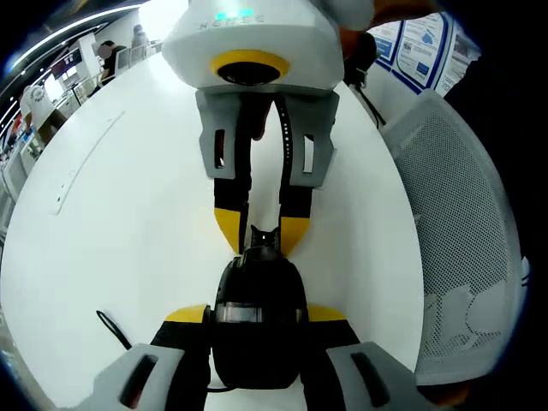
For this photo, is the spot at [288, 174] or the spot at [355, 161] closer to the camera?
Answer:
spot at [288, 174]
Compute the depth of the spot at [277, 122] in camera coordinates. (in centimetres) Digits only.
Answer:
25
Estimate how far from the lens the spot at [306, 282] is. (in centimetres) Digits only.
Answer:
16
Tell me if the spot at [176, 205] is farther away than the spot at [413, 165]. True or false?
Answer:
False.
